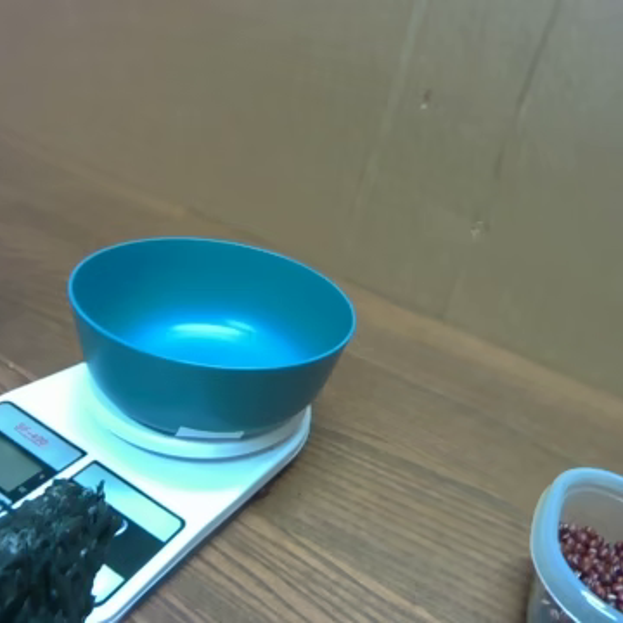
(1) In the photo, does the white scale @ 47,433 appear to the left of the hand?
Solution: yes
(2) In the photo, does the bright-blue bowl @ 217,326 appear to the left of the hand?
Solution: yes
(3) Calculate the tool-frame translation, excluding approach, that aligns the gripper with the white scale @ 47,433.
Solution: 18.9 centimetres left, 12.2 centimetres down
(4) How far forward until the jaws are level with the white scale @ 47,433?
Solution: ~18.1 centimetres
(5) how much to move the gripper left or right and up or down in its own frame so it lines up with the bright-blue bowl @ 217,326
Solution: 12.4 centimetres left, 11.2 centimetres down
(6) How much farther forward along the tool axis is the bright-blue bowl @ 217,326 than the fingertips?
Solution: ~29.8 centimetres
